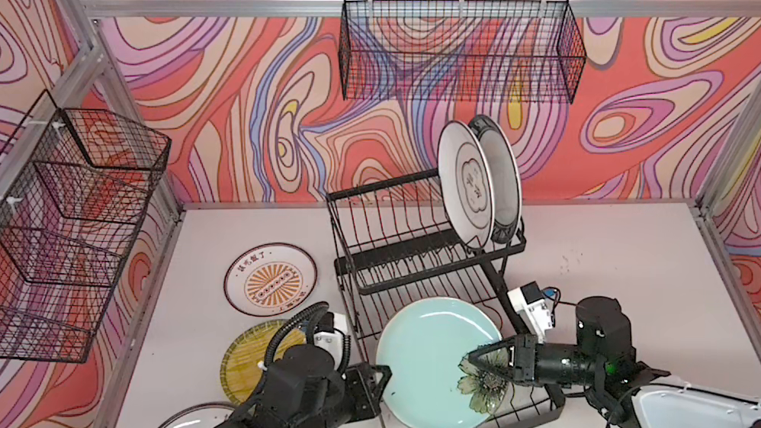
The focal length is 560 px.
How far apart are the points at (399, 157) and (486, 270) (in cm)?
31.3
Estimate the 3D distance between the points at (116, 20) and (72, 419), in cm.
67.1
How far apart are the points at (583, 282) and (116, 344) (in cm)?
91.8
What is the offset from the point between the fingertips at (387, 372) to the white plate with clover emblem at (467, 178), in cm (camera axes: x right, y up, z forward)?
12.0, 28.5, 8.7
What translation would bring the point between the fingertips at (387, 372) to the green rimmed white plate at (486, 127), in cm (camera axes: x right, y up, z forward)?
14.8, 36.2, 7.2
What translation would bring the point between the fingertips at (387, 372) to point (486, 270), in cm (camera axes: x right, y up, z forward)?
17.4, 13.8, 28.2
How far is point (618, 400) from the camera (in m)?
0.684
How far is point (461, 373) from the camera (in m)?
0.813
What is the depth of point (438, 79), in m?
1.051
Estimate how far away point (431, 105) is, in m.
1.097
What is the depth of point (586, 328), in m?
0.711
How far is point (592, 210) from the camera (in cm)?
124.9
